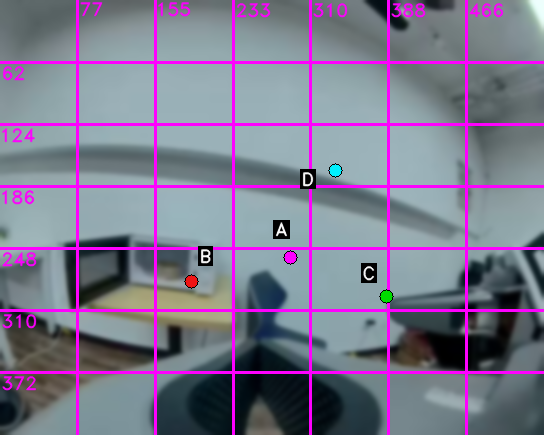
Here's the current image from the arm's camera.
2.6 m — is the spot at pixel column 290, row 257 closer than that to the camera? Yes.
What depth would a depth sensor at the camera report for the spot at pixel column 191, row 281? 0.80 m.
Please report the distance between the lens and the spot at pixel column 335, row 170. 1.28 m.
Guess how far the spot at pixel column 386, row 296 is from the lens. 1.54 m.
